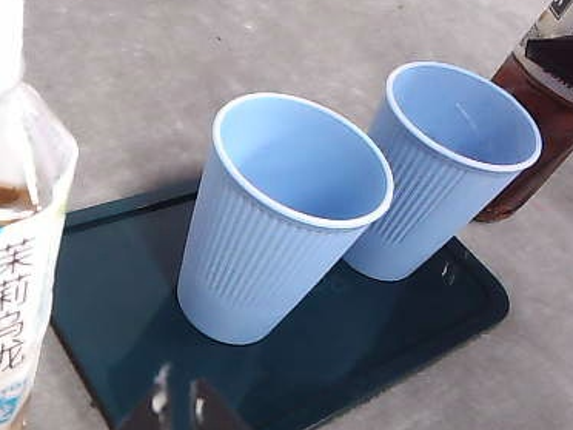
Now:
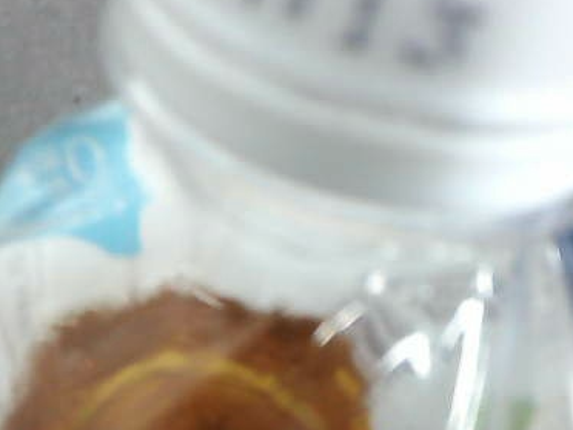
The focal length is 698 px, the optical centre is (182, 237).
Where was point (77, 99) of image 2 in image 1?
out of view
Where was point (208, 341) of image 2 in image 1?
hidden
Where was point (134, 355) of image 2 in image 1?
out of view
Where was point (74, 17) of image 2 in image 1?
out of view
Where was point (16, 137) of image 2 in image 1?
out of view
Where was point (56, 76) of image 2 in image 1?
out of view
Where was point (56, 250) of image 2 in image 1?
out of view
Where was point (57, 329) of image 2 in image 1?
out of view
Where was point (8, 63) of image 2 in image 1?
out of view
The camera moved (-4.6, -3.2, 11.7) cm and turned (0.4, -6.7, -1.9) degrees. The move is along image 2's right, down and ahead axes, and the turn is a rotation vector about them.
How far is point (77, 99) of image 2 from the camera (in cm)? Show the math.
Match in image 1: out of view, so can't triangulate
Depth: about 34.3 cm
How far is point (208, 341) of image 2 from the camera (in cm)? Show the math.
Match in image 1: hidden, so can't triangulate
Depth: about 24.1 cm
